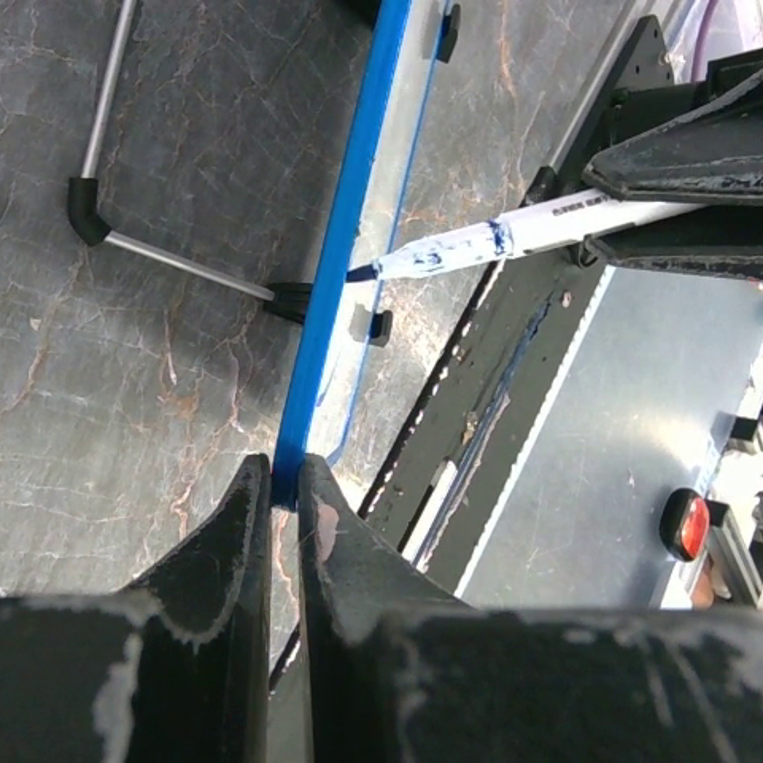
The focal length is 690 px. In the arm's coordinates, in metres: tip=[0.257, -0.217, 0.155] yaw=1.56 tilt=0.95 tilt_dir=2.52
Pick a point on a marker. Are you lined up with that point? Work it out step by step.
Marker: pixel (552, 223)
Spot straight below the gripper: (45, 388)
Offset right in the image ≈ 0.044 m
Offset up in the image ≈ 0.051 m
Image right, in the arm's axes = (cos(yaw), sin(yaw)) = (cos(1.56), sin(1.56)) = (0.011, 1.000)
Image up, in the arm's axes = (-sin(yaw), cos(yaw)) = (-1.000, 0.011)
Move = offset right · image right + offset up · image up = 0.044 · (0.011, 1.000) + 0.051 · (-1.000, 0.011) = (-0.051, 0.045) m
New position = tip + move = (0.257, -0.217) + (-0.051, 0.045) = (0.206, -0.172) m
Length of the move = √((-0.051)² + 0.045²) = 0.068 m
Lined up (within 0.02 m)? 0.068 ≥ 0.02, so no
